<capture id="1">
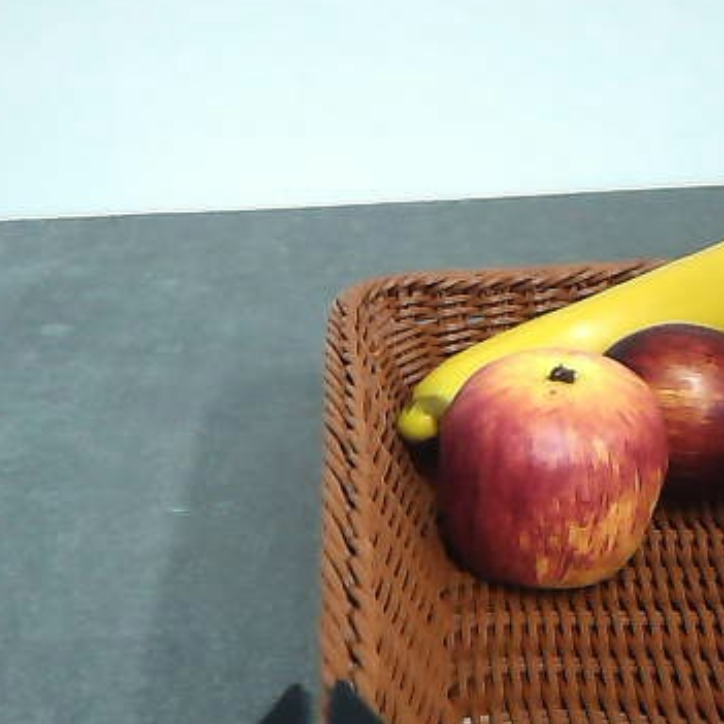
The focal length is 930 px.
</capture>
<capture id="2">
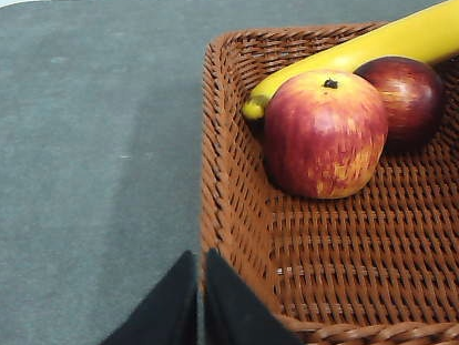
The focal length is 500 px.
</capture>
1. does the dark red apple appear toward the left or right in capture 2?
right
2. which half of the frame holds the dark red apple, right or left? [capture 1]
right
